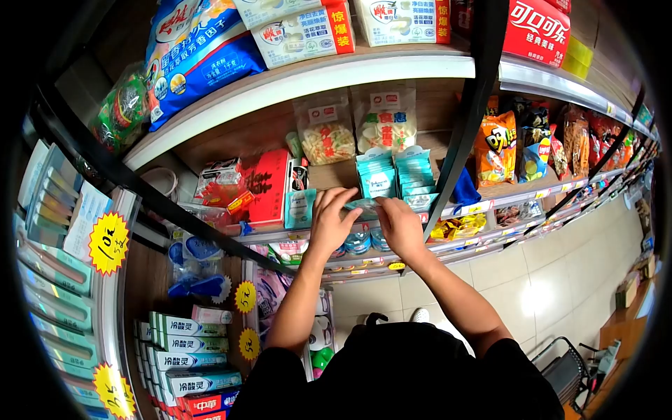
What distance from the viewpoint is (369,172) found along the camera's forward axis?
0.522 metres

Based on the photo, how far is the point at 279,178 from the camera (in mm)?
656

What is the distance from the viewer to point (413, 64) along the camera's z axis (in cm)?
19.2

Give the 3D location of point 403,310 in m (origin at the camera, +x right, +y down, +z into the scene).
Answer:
(0.474, 0.786, 1.441)

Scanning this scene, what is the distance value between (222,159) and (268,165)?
0.222m

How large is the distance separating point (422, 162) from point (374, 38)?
1.187 ft

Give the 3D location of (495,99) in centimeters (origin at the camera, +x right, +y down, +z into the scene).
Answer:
(48.3, -33.5, 47.7)

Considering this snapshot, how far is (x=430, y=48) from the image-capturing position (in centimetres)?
18.7

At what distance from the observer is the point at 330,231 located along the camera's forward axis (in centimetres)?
41.5

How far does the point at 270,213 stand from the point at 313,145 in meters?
0.237

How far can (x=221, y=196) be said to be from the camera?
2.147ft

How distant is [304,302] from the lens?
39.7 centimetres

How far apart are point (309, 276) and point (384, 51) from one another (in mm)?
390

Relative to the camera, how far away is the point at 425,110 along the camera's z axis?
1.965 ft

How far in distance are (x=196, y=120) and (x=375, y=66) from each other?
0.241 metres

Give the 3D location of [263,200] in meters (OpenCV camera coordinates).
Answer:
(-0.240, -0.018, 0.629)

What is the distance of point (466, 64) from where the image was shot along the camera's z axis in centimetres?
18.2

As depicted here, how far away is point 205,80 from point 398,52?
0.819 ft
